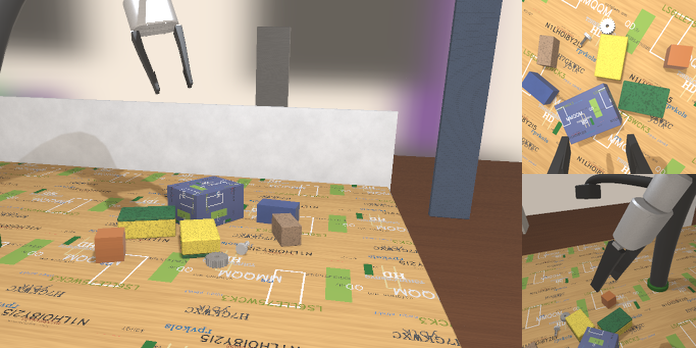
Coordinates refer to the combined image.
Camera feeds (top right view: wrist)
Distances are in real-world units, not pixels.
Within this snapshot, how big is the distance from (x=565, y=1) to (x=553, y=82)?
0.199m

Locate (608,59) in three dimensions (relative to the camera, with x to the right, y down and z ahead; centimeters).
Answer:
(-0.4, -5.9, 38.2)

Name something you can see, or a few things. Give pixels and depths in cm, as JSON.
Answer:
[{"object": "bolt", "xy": [585, 38], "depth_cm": 40.8}, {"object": "gear", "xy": [607, 24], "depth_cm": 40.4}, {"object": "box", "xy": [589, 113], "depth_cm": 34.3}, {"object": "sponge", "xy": [611, 57], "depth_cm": 38.2}, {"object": "block", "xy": [678, 57], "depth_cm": 35.8}]

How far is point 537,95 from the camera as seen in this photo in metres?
0.392

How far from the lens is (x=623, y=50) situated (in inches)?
14.93

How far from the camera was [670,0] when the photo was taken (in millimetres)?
403

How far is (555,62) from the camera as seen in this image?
41.8cm

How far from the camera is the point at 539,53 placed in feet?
1.293

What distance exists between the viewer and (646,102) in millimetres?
364

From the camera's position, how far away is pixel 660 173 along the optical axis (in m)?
0.394

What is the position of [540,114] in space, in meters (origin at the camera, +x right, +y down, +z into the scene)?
(-0.185, 0.076, 0.429)

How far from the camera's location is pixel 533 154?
0.429 metres
